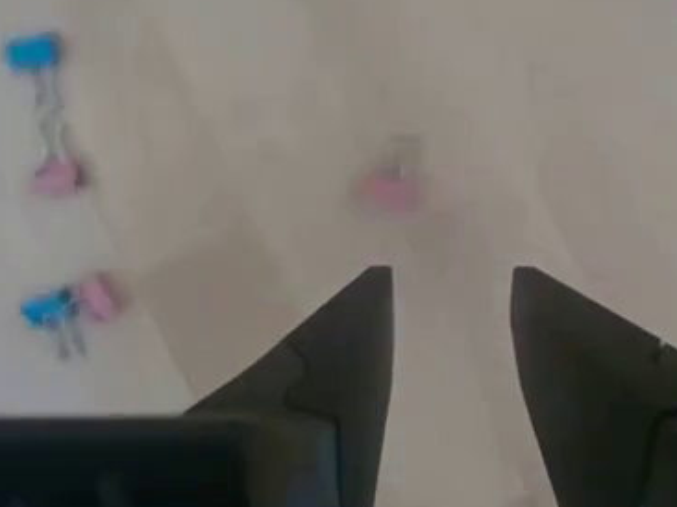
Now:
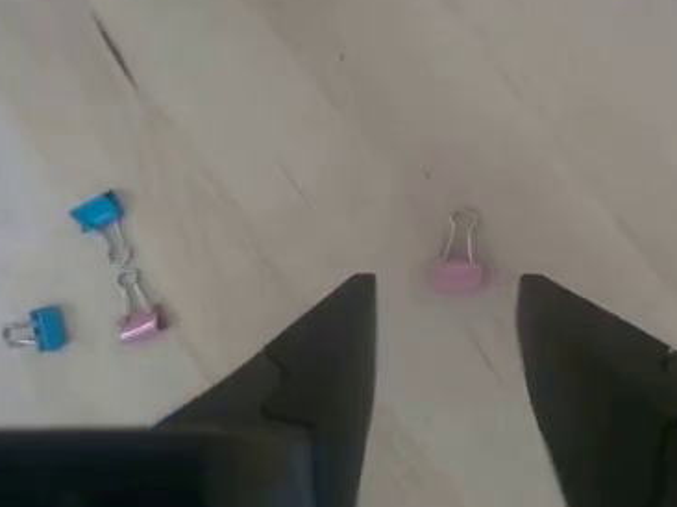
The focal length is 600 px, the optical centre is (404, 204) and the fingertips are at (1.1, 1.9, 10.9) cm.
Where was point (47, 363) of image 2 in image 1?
out of view
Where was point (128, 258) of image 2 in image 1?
[56, 106]
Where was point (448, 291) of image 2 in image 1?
[379, 205]
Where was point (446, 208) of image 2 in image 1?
[391, 129]
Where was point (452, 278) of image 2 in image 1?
[385, 194]
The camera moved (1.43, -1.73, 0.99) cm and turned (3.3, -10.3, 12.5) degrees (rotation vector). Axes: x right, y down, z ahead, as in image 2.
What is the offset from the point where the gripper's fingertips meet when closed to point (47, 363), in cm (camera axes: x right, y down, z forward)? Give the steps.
In image 1: out of view, so can't triangulate
Estimated depth: about 21.5 cm
Right of the camera: about -13.0 cm
Down from the camera: about 5.8 cm
Offset = (right, down, depth) - fingertips = (-13.0, 5.8, 21.5) - (1.1, 1.9, 10.9) = (-14.1, 3.9, 10.6) cm
Between the fingers? no
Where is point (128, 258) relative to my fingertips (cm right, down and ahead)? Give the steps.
In image 1: (56, 106)
Lens distortion: small
Without the rotation = (56, 106) rotated by (-3.3, 10.3, -12.5) degrees = (180, 207)
Disparity in x = 180 - 128 = 52 px
Pixels from centre = 180 - 404 = -224 px
Depth = (focal length * move right - pixels from centre * move ahead) / disparity = (600 * 1.43 - (-224) * 0.99) / 52 = (858 - (-221.76)) / 52 = 1079.76 / 52 = 20.8 cm
Right of the camera = (x - centre x) * depth / focal length = (128 - 404) * 20.8 / 600 = -9.6 cm
Down from the camera = (y - centre y) * depth / focal length = (258 - 204) * 20.8 / 600 = 1.9 cm
Offset = (right, down, depth) - fingertips = (-9.6, 1.9, 20.8) - (1.1, 1.9, 10.9) = (-10.7, 0.0, 9.9) cm
Between the fingers? no
